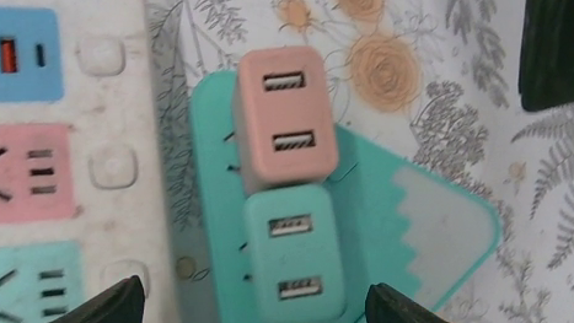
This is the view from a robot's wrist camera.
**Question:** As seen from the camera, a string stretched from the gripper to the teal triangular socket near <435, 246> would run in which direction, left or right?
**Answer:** right

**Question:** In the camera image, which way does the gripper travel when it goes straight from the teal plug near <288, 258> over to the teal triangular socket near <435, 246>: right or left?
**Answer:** right

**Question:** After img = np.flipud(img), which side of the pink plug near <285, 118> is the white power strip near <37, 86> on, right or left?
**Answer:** left

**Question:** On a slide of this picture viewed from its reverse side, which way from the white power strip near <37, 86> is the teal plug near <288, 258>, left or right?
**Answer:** left

